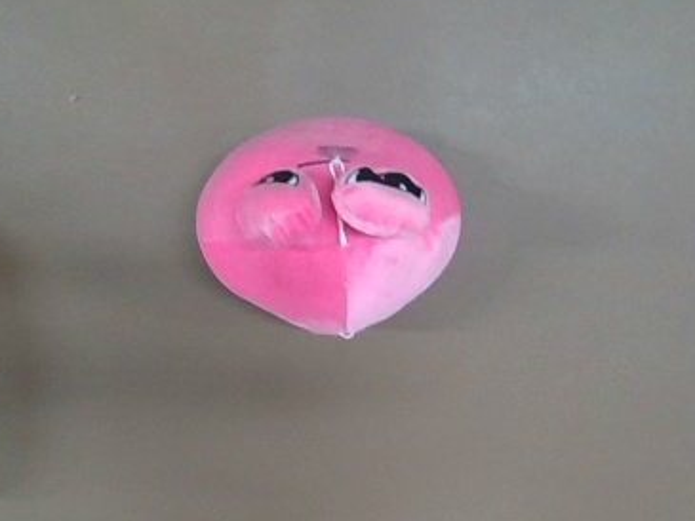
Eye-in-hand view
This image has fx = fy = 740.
Query: What depth would a depth sensor at the camera report for the point at [67, 291]?
(A) 62.8 centimetres
(B) 32.2 centimetres
(C) 16.5 centimetres
(D) 122.6 centimetres
Result: (A)
Query: What distance is the point at [673, 137] from the camera at?
(A) 41.0 centimetres
(B) 57.8 centimetres
Result: (B)
Query: What is the true 3D distance from the point at [494, 147] to the point at [673, 137]?
(A) 14.0 centimetres
(B) 7.6 centimetres
Result: (A)
Query: what is distance of the point at [337, 132] to the camera
(A) 72.7 centimetres
(B) 50.9 centimetres
Result: (B)
Query: what is distance of the point at [534, 92] to the camera
(A) 27.0 centimetres
(B) 84.9 centimetres
(C) 39.6 centimetres
(D) 58.0 centimetres
Result: (D)
